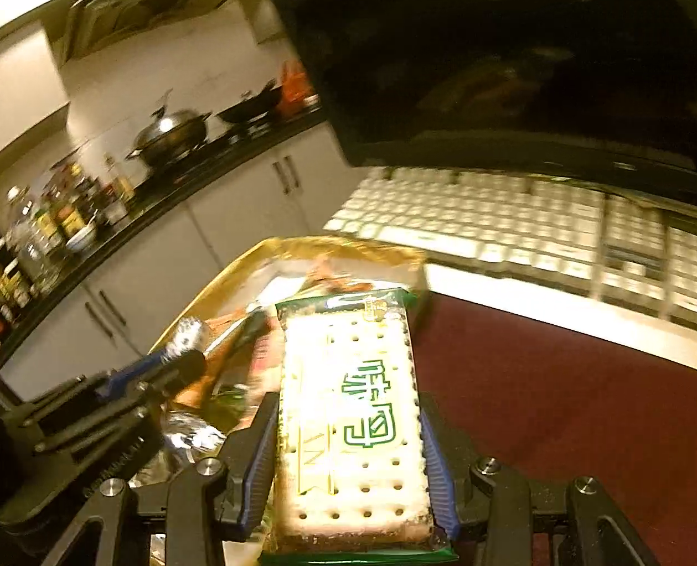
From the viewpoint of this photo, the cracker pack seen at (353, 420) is 10.1 centimeters away.
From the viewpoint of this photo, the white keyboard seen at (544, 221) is 26.5 centimeters away.
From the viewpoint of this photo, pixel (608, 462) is 13.0 centimeters away.
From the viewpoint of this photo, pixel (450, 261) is 29.1 centimeters away.
